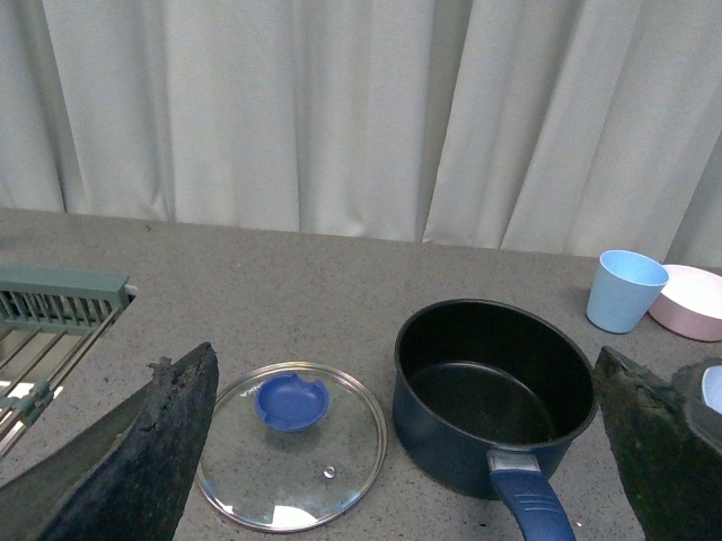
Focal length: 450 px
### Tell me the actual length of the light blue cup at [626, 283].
roughly 10.3 centimetres

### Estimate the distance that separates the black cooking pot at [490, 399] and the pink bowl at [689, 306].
roughly 35.5 centimetres

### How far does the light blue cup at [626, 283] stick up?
roughly 7.9 centimetres

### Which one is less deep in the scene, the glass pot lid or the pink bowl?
the glass pot lid

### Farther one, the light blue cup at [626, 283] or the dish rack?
the dish rack

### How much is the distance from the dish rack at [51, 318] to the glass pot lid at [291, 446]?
roughly 44.2 centimetres

